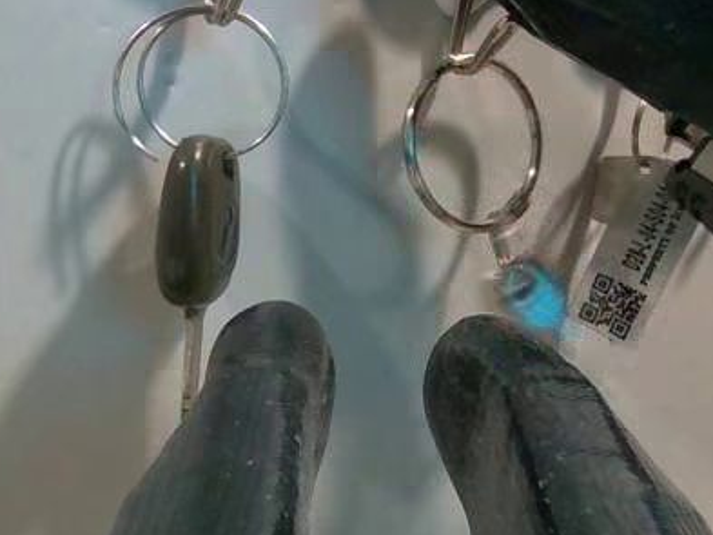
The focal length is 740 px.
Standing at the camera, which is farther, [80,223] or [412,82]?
[412,82]

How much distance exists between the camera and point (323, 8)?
0.160 m

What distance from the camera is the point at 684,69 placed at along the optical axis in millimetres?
131

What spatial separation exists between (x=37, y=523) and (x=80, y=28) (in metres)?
0.108

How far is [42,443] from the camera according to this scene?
0.158 meters

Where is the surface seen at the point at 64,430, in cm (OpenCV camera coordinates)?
(-6.4, 3.6, 15.9)

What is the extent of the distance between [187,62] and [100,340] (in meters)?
0.061

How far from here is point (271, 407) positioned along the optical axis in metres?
0.072

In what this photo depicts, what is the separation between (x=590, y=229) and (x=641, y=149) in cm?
2.7

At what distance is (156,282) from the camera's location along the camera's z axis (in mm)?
159

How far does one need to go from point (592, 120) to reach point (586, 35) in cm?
7.3

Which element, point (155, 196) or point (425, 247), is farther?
point (425, 247)

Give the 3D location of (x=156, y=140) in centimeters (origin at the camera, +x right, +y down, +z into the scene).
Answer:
(-4.1, -2.6, 15.1)

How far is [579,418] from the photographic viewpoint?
0.235ft

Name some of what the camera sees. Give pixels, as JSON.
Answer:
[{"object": "bare metal key ring", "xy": [472, 147]}]

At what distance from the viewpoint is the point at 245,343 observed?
8.7cm

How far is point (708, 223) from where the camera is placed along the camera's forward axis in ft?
0.498

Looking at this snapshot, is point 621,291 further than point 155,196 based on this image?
Yes
